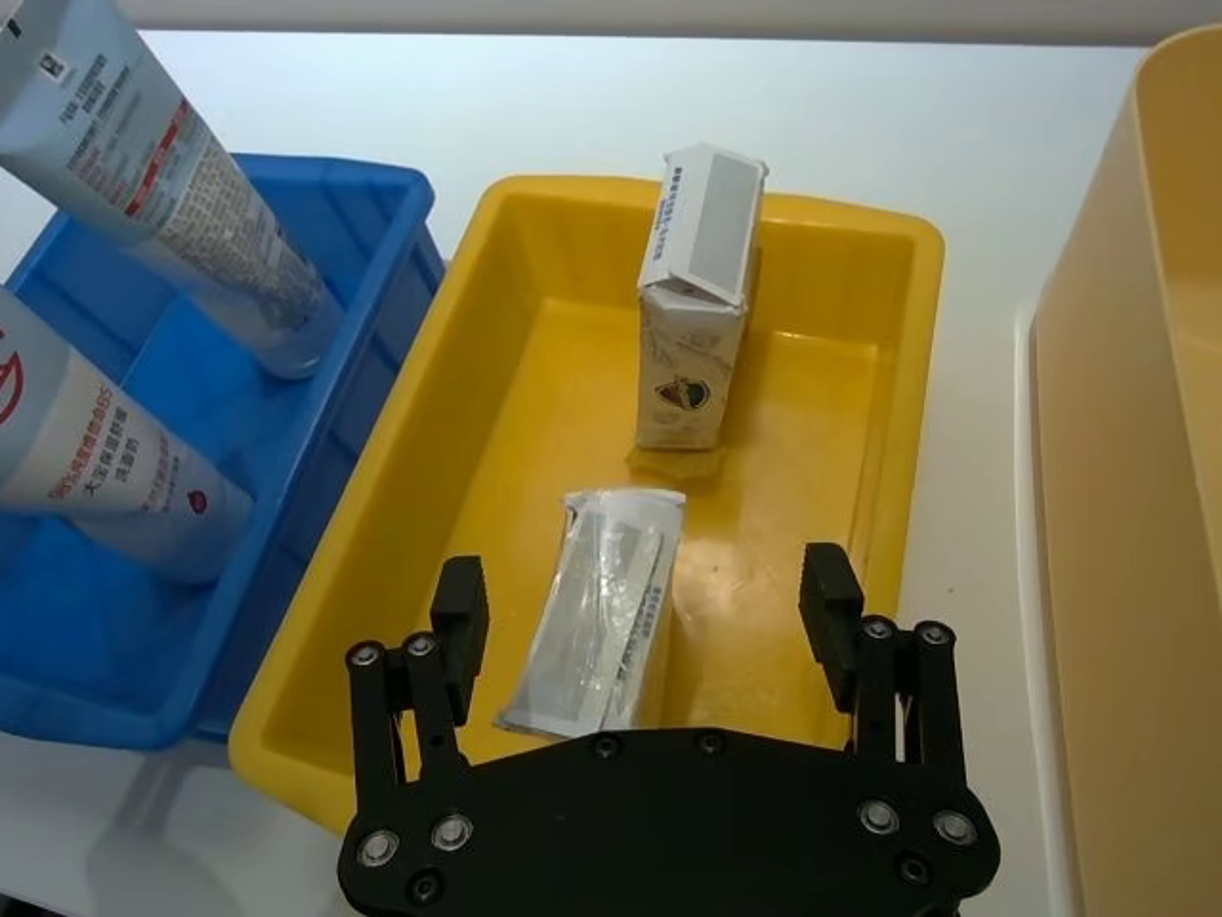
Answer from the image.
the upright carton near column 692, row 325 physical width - 32 millimeters
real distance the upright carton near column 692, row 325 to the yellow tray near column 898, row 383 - 71 millimeters
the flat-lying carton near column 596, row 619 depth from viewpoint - 186 millimeters
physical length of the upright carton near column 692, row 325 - 117 millimeters
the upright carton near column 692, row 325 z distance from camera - 231 millimeters
